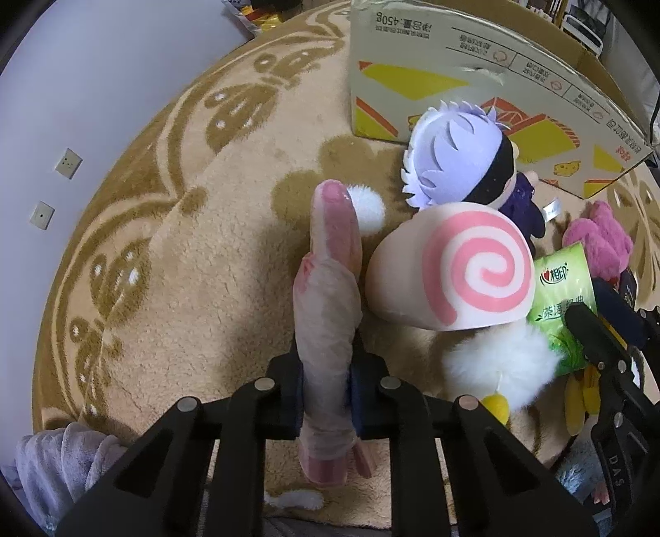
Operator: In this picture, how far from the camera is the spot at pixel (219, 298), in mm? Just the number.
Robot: 142
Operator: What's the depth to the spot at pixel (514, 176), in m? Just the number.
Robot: 0.111
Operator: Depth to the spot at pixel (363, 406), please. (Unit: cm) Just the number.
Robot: 7.2
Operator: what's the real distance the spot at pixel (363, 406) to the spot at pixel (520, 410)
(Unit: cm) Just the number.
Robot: 13.6
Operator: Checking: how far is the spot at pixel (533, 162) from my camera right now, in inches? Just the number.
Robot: 5.3
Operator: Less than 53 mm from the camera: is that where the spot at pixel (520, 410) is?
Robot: No
